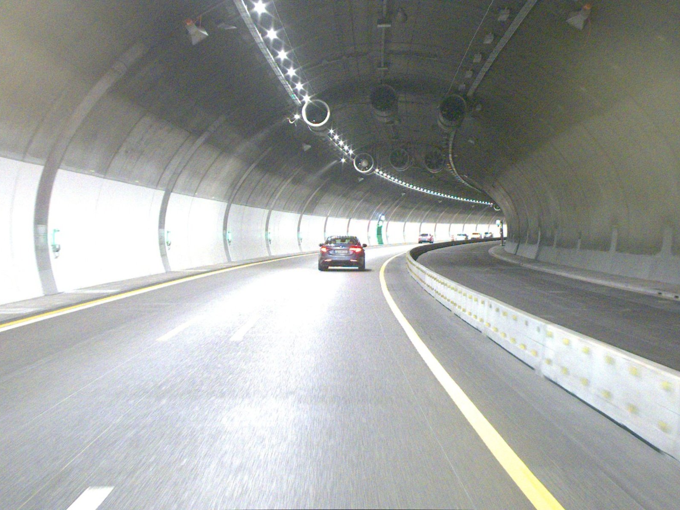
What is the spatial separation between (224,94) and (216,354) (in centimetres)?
3110

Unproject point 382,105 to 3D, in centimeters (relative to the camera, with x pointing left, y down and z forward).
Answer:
(-221, -779, 7613)

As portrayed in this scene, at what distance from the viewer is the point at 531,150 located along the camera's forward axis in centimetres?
7416

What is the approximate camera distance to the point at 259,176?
75670 mm

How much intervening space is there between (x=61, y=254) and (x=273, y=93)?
2188cm

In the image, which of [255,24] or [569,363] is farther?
[255,24]

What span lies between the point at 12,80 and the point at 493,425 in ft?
56.8

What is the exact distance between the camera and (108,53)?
31.3 metres

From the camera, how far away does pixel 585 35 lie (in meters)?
39.6

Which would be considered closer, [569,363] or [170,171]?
[569,363]

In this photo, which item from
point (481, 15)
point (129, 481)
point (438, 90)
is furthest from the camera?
point (438, 90)

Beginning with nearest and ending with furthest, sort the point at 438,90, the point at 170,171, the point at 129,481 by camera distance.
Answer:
the point at 129,481
the point at 170,171
the point at 438,90

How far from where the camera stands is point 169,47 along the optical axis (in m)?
35.7

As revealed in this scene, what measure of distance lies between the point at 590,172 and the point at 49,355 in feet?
148

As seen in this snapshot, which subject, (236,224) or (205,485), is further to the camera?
(236,224)

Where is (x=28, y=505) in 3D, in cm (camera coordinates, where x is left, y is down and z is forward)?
(172, 137, 805)

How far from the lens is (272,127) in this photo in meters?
65.1

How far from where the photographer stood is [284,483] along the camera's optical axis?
28.7 feet

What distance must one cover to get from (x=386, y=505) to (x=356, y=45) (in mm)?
43845

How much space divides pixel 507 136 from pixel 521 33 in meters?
33.8

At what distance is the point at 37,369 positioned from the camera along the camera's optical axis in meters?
15.9

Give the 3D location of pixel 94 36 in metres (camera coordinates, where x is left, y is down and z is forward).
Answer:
(4.97, -4.37, 29.39)

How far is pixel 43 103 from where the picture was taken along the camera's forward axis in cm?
2960
